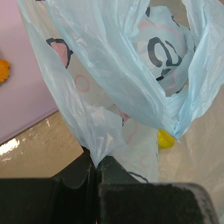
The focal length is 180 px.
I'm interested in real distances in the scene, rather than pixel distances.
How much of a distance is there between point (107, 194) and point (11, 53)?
0.344 m

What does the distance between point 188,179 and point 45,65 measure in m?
0.382

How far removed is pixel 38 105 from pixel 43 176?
0.120 m

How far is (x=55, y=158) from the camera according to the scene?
1.013 feet

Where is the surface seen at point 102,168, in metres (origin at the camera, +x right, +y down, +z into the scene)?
(-0.004, 0.027, 0.087)

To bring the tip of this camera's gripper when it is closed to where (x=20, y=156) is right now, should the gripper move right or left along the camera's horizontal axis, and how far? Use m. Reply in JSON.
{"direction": "left", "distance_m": 0.140}

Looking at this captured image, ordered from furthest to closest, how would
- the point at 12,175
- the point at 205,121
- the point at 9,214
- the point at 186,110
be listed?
the point at 205,121 → the point at 12,175 → the point at 186,110 → the point at 9,214

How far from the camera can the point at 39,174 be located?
0.977 feet

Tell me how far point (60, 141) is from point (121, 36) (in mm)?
249

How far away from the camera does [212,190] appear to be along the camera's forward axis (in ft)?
1.305

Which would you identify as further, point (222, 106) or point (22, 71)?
point (222, 106)

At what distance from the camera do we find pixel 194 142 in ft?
1.317

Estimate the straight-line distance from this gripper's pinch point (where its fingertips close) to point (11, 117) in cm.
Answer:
21.3

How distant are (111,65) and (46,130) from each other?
0.242m

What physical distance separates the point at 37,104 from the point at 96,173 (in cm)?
26.1

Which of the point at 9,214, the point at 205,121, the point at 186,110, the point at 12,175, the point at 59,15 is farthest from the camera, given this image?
the point at 205,121

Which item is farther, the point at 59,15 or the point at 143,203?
the point at 59,15

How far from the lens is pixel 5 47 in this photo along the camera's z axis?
1.004 ft

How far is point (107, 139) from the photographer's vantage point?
11.1cm

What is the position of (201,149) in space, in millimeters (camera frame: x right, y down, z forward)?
(199, 84, 404)

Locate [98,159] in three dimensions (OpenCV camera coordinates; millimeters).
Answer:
(-8, 26, 99)

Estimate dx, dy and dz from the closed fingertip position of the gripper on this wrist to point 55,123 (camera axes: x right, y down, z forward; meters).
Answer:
(-0.090, -0.006, 0.170)

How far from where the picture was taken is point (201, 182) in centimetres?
39.2

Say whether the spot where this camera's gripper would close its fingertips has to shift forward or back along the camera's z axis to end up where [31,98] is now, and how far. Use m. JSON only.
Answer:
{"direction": "forward", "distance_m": 0.160}

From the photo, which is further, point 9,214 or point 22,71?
point 22,71

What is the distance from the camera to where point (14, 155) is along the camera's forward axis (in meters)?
0.290

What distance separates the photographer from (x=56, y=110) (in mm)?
321
